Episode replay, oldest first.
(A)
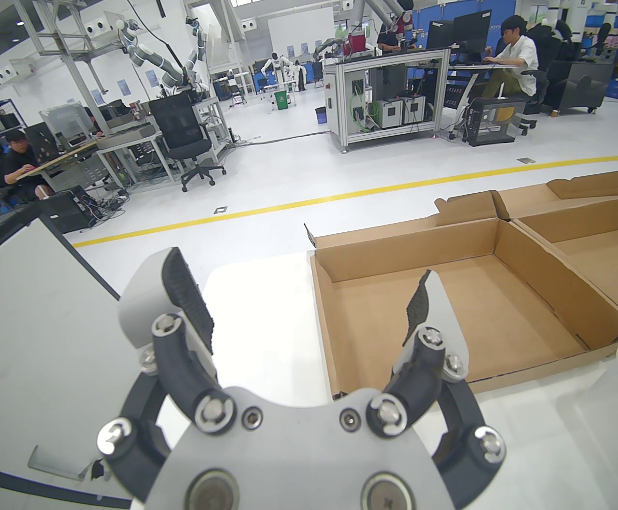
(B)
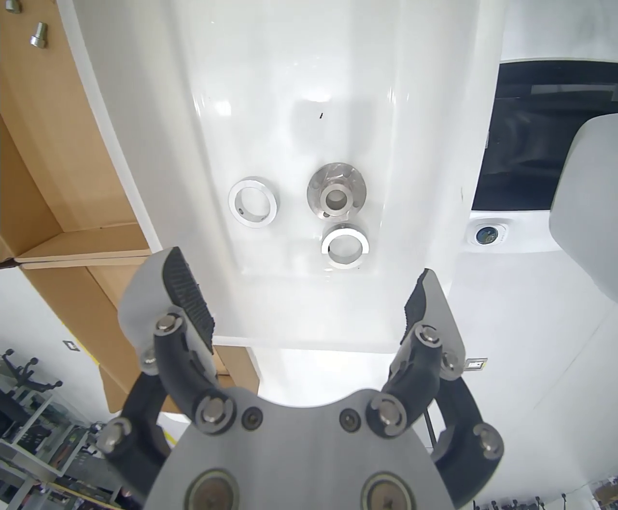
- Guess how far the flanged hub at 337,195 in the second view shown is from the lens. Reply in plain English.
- 0.21 m from the camera.
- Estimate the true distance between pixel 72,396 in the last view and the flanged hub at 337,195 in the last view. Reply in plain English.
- roughly 3.82 m
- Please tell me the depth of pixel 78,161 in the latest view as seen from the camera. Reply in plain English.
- Maybe 0.24 m.
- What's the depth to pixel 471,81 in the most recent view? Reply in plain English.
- 0.17 m, roughly.
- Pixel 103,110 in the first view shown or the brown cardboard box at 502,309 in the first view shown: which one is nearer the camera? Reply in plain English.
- The brown cardboard box at 502,309 in the first view shown is closest.
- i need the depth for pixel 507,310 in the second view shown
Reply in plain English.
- Around 1.13 m.
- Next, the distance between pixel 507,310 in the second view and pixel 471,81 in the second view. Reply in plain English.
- Approximately 1.40 m.
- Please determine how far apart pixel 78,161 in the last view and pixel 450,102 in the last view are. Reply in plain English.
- Around 0.37 m.
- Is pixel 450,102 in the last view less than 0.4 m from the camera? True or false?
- True
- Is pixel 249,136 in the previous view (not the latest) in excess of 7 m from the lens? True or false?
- False
